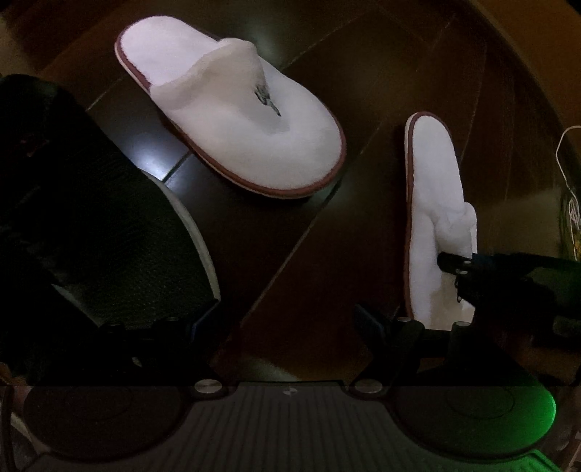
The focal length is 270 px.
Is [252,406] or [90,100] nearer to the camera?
[252,406]

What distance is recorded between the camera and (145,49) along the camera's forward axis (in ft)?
0.598

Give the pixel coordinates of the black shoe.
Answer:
(108, 225)

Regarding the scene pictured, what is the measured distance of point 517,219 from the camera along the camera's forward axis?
312 millimetres

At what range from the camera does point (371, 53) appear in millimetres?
270

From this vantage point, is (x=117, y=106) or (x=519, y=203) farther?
(x=519, y=203)

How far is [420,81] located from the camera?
28.8cm

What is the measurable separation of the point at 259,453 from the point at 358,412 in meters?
0.024

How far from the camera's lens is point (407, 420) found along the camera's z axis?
4.7cm

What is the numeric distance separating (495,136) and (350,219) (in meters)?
0.346

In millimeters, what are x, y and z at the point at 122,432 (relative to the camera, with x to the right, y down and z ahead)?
(-35, 39, 39)

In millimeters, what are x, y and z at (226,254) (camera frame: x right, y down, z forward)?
(-47, 4, 194)

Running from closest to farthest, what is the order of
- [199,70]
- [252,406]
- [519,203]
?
[252,406] → [199,70] → [519,203]

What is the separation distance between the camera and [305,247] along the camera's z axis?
211 mm

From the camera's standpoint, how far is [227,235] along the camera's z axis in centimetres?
19.6

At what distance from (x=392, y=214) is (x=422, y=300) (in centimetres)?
8.3

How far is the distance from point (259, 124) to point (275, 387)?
16.7 centimetres

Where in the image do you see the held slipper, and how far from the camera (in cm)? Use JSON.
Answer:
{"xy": [431, 203], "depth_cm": 23.6}

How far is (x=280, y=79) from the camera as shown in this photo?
191mm
